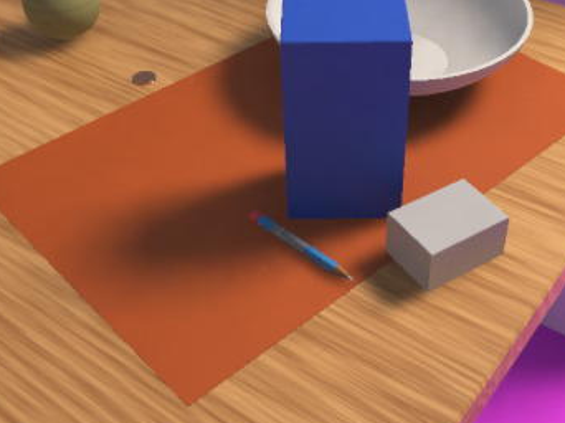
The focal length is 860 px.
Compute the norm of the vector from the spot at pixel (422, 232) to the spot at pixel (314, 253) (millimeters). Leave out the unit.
69
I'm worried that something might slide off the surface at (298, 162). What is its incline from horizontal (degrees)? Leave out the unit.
90
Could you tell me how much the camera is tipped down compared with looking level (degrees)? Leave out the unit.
42
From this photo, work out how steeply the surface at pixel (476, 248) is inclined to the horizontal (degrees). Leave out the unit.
90
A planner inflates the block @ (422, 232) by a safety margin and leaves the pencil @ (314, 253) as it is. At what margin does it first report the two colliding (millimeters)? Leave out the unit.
33
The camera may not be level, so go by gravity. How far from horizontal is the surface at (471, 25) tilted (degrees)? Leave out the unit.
32
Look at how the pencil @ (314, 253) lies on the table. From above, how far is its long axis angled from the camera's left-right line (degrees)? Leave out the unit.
45
